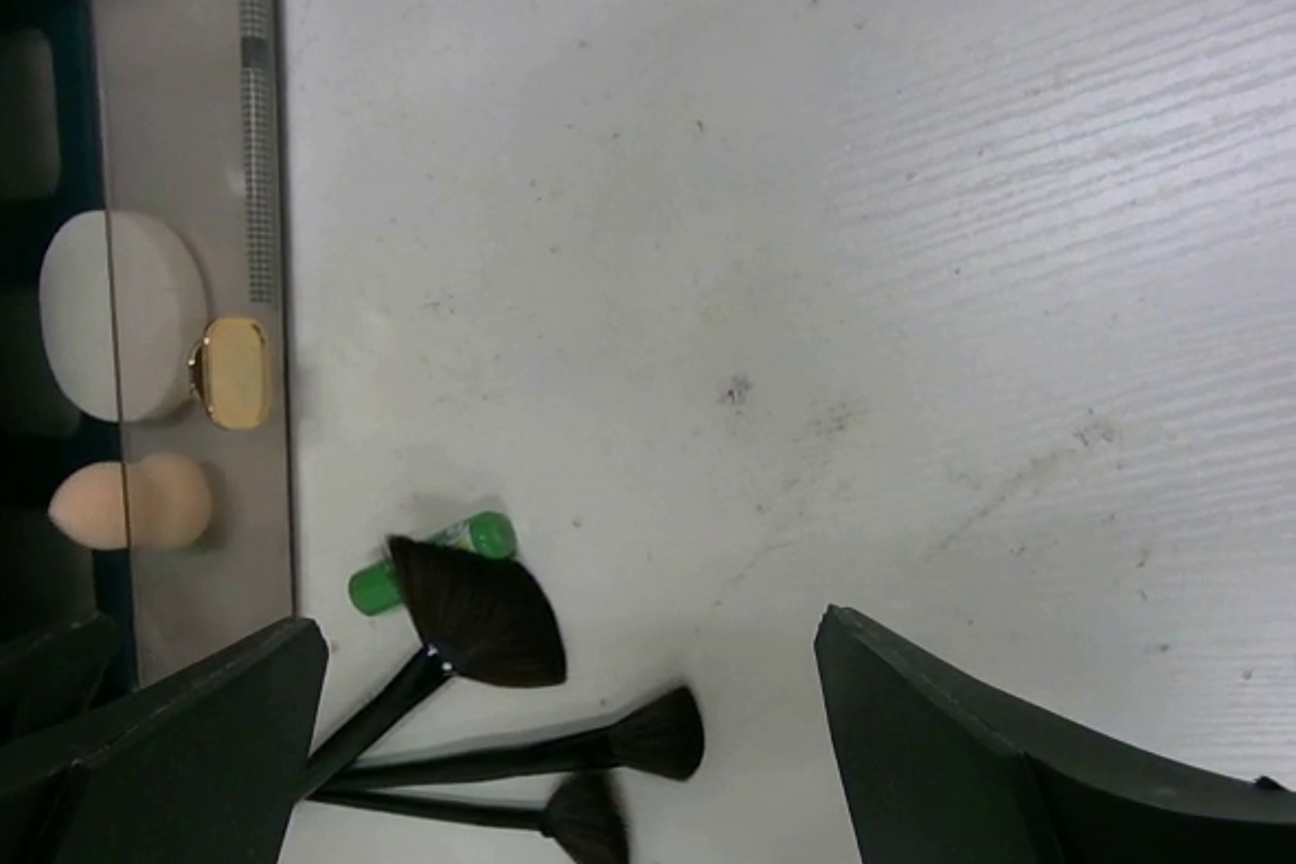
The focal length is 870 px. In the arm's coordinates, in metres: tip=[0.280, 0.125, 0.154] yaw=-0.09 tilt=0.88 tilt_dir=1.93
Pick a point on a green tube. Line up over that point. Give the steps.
Green tube: pixel (485, 533)
Spot straight below the gripper: (784, 538)
Offset right in the picture ≈ -0.100 m
Offset up in the picture ≈ -0.001 m
Picture right, in the arm's axes = (cos(yaw), sin(yaw)) = (cos(-0.09), sin(-0.09)) = (0.996, -0.090)
Picture up, in the arm's axes = (-sin(yaw), cos(yaw)) = (0.090, 0.996)
Move = offset right · picture right + offset up · picture up = -0.100 · (0.996, -0.090) + (-0.001) · (0.090, 0.996) = (-0.100, 0.008) m
Target = tip + move = (0.280, 0.125) + (-0.100, 0.008) = (0.180, 0.133) m
Distance to move = √((-0.100)² + 0.008²) = 0.100 m
Lined up before the move (within 0.02 m)? 0.100 ≥ 0.02, so no
